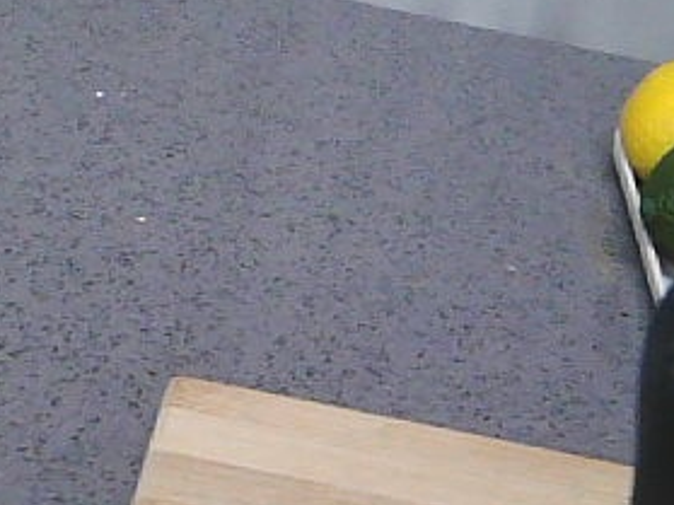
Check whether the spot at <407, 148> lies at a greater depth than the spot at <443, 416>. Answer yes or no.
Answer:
yes
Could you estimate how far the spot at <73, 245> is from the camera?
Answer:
It's about 45.6 centimeters away.
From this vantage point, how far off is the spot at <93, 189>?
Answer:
That's 49.0 centimeters.
